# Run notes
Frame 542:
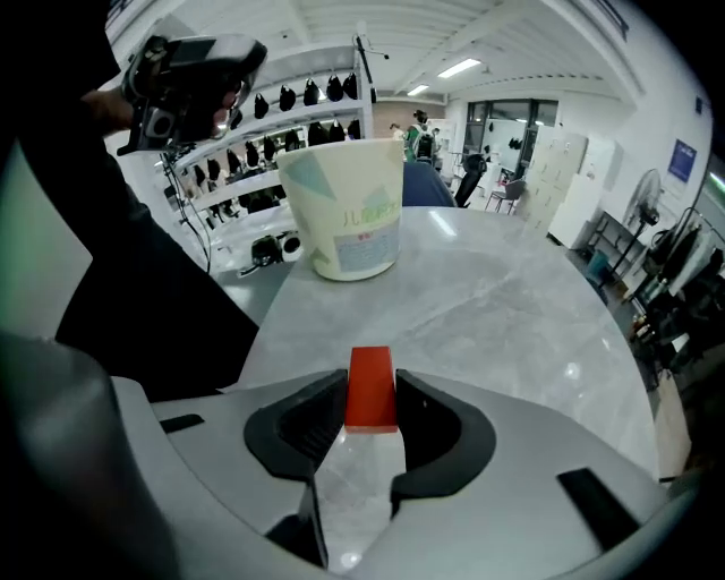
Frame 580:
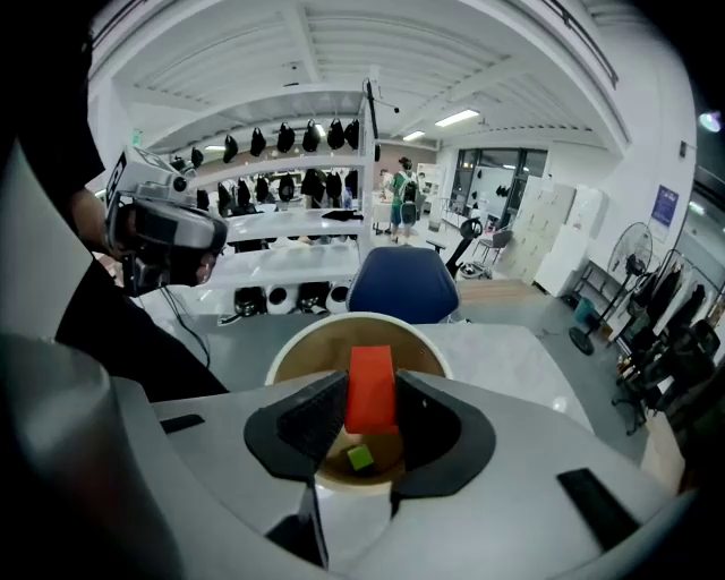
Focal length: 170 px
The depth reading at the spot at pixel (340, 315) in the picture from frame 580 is 21.0 cm.
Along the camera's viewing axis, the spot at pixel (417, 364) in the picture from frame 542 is 18.2 cm out.
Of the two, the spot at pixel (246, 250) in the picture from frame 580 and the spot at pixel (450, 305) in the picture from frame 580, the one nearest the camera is the spot at pixel (450, 305) in the picture from frame 580.
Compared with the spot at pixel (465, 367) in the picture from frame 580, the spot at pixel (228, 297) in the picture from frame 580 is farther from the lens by 118.6 cm.
